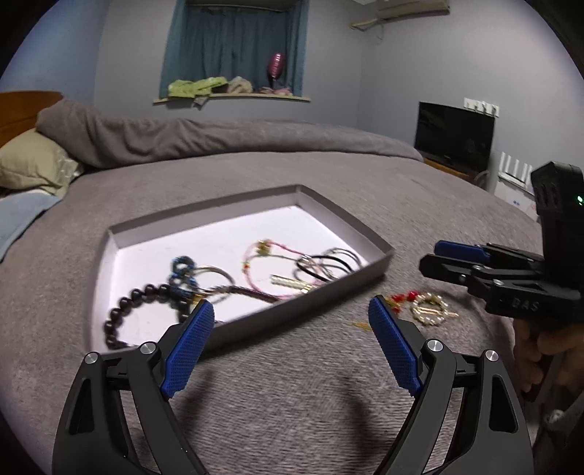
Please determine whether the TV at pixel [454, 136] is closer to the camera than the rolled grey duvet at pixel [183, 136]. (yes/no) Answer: No
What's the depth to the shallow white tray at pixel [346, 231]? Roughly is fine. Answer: 281 millimetres
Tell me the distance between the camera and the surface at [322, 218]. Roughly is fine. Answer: 316 millimetres
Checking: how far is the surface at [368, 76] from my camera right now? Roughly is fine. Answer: 2046 millimetres
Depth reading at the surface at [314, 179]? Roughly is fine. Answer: 532 millimetres
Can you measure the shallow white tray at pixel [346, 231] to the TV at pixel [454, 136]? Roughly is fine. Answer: 1714 millimetres
